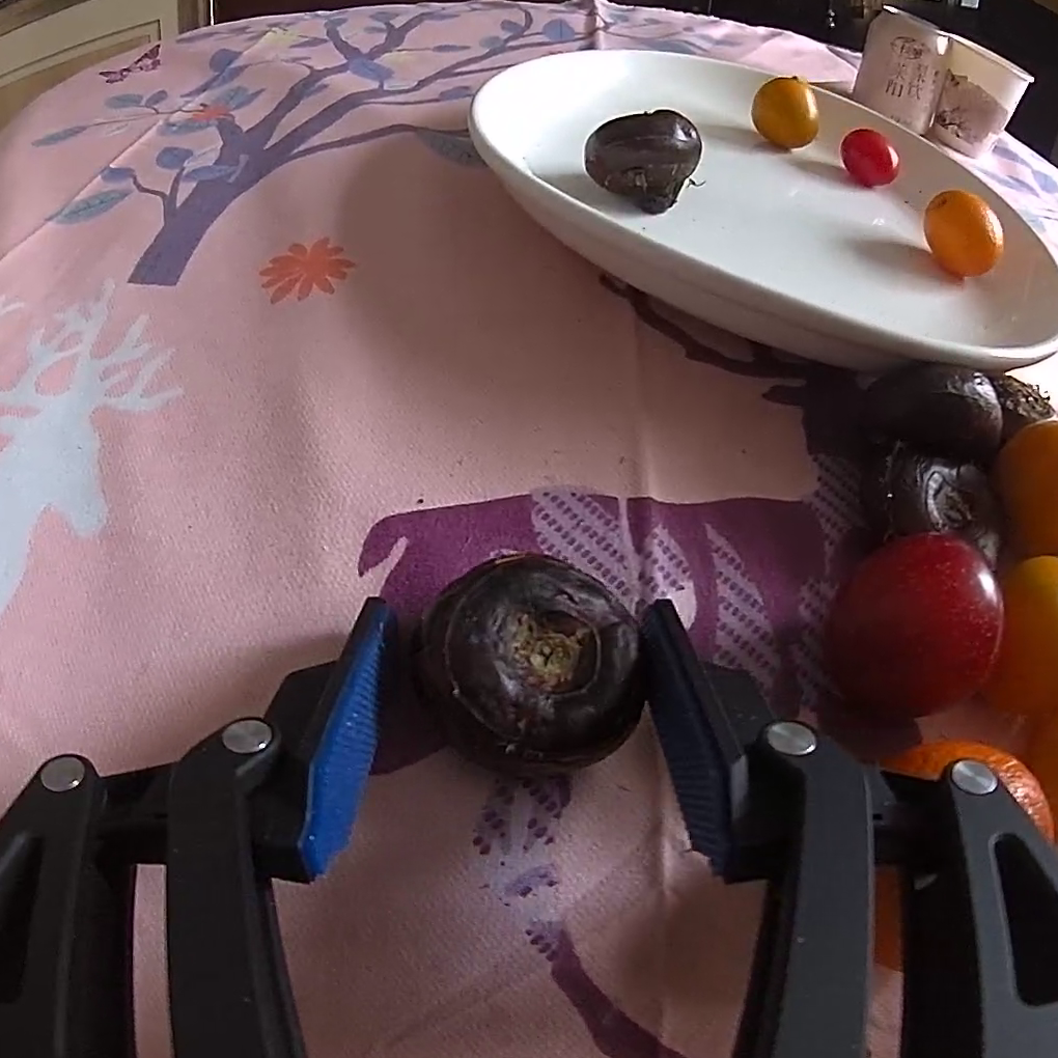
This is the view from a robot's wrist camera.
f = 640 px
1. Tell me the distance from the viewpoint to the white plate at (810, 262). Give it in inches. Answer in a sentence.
From where the picture was taken, the white plate at (810, 262) is about 8.3 inches away.
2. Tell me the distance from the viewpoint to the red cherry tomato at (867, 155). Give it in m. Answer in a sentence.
The red cherry tomato at (867, 155) lies at roughly 0.252 meters from the camera.
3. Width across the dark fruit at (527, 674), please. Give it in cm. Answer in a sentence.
Side to side, the width of the dark fruit at (527, 674) is about 3.9 centimeters.
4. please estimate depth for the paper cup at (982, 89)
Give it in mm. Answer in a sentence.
The distance from the camera to the paper cup at (982, 89) is 306 millimeters.
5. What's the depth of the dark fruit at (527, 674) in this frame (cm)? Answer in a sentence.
From where the picture was taken, the dark fruit at (527, 674) is about 10.2 centimeters away.
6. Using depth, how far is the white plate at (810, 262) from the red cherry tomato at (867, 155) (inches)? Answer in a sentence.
Measured point to point, the white plate at (810, 262) and the red cherry tomato at (867, 155) are 4.3 inches apart.
